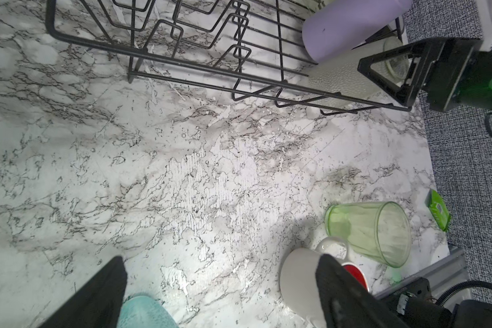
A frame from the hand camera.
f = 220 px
Q: Answer left or right: which side of the cup at (372,224) is the hand on in the photo?
A: Left
Q: Would a 300mm forward shift leave the gripper's fingertips beyond the cup at (372,224)? True or false?
A: True
Q: Should the gripper translate right or left in the image frame to decrease separation from the handle at (329,241)?
A: Right
